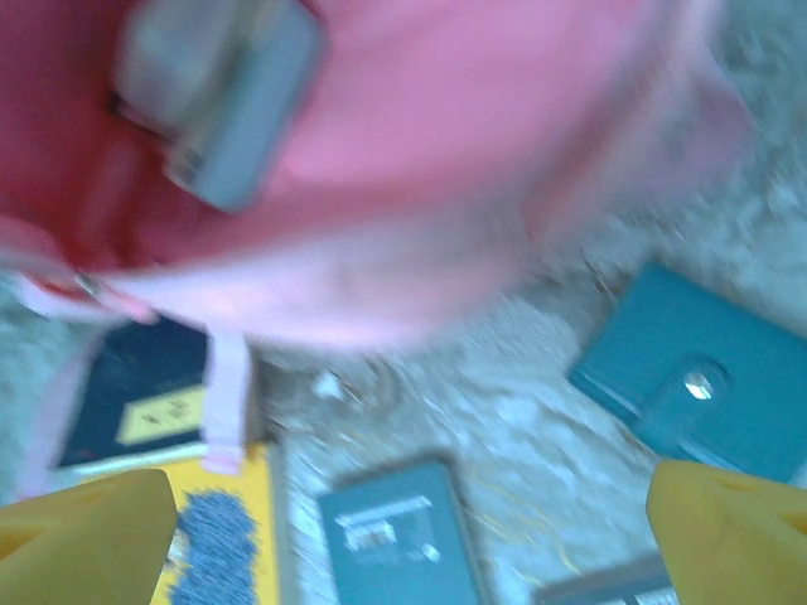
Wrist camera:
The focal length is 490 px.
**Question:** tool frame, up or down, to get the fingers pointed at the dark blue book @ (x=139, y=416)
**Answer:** down

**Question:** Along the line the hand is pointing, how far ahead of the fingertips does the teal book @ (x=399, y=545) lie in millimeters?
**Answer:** roughly 131 millimeters

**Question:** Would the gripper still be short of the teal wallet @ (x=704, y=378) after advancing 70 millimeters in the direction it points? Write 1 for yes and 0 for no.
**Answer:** 1

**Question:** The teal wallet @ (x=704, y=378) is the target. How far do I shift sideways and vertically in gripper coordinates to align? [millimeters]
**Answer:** 144 millimeters right, 62 millimeters down

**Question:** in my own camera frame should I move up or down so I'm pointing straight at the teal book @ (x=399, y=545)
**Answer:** down

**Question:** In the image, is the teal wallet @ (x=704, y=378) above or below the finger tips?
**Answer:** above

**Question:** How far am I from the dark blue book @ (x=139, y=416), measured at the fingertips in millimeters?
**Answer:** roughly 364 millimeters

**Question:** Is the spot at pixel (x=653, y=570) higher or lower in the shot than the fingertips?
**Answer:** lower

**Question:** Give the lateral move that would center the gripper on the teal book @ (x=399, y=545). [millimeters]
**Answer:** 4 millimeters left

